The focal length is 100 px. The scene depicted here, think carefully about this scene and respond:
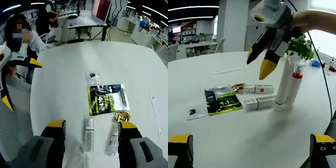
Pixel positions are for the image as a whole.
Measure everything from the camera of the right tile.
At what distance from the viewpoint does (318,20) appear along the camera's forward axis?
6.43 inches

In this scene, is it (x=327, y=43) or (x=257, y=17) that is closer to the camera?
(x=257, y=17)

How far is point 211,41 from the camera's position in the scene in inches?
112.33

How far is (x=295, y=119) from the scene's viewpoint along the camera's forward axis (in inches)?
11.93

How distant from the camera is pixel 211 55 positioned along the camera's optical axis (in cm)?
99.9

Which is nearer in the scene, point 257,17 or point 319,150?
point 319,150

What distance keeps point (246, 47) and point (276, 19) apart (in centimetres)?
404.0

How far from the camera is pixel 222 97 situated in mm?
366

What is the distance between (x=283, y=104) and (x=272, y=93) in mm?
117

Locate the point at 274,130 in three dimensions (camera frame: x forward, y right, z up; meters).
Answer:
(0.259, 0.063, -0.131)

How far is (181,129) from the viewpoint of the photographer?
8.48 inches

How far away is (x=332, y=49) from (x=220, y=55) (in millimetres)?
2339

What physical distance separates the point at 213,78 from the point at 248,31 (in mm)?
3770

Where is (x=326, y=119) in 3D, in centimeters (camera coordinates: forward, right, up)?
(29.8, 28.9, -13.4)

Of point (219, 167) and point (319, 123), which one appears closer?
point (219, 167)

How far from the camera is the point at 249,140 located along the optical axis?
225 mm

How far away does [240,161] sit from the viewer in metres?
0.17
